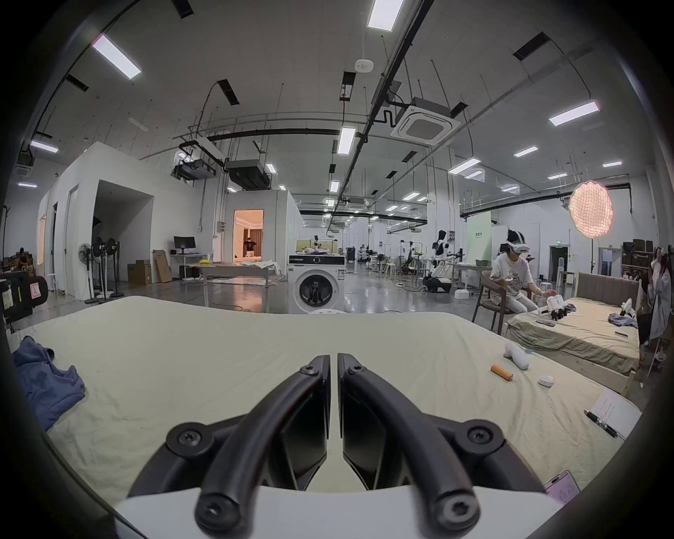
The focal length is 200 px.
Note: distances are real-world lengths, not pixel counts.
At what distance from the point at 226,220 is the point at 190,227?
1369 mm

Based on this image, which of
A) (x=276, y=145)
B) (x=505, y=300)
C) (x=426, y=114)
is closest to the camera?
(x=505, y=300)

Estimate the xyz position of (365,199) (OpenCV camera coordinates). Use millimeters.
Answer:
(1216, -3116, 8333)

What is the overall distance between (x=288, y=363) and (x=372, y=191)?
957.6 centimetres

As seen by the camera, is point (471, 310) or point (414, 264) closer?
point (471, 310)

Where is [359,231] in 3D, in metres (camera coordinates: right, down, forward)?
(0.900, -1.619, 8.104)

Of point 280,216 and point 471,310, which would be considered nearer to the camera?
point 471,310

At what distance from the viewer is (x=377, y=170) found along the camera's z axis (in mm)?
8516

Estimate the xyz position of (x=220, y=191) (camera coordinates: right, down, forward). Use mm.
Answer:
(-4000, -2686, 5739)

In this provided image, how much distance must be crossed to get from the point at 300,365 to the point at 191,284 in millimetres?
5239

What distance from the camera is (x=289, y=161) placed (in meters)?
7.973

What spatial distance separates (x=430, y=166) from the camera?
20.785 ft

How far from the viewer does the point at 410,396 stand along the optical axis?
0.352 meters

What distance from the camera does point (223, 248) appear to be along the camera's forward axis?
20.717 ft

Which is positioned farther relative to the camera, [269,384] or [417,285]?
[417,285]

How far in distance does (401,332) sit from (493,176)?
10774 mm

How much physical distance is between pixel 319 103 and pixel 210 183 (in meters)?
4.346

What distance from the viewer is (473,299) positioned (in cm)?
371.5

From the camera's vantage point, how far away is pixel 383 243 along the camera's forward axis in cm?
803.5

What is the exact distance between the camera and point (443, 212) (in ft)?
20.730

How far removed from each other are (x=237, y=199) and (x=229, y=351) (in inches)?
282.77

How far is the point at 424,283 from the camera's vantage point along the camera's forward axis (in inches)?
180.65

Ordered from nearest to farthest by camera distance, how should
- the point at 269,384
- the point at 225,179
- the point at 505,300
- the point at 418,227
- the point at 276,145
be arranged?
1. the point at 269,384
2. the point at 505,300
3. the point at 225,179
4. the point at 276,145
5. the point at 418,227
